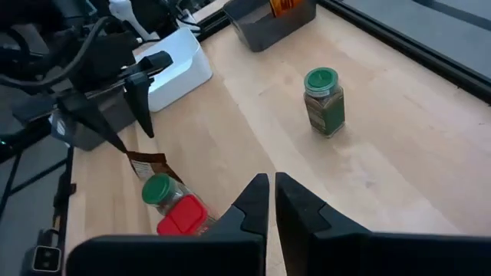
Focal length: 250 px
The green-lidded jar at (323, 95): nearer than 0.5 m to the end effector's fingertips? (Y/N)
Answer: Y
